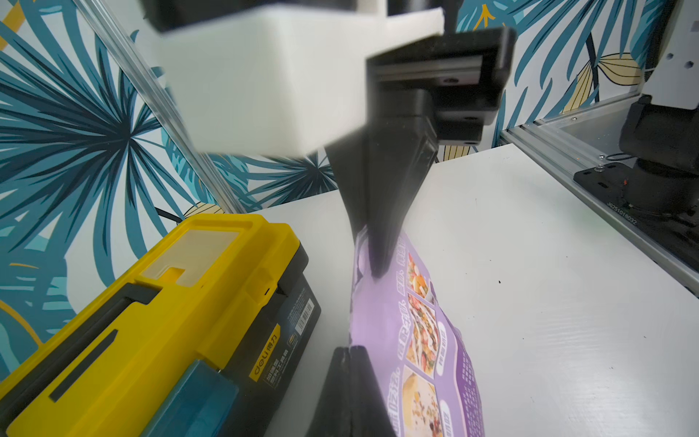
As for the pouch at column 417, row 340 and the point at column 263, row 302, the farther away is the point at column 263, row 302.
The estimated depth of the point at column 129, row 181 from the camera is 0.461 meters.
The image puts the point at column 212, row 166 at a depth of 0.639 meters.
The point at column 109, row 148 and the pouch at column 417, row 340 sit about 0.589 meters from each other.
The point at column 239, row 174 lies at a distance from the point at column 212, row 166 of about 0.065 meters.
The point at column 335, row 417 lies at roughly 0.062 meters from the camera.
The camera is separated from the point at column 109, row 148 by 0.441 meters.
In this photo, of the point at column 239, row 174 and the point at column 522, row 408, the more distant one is the point at column 239, row 174.
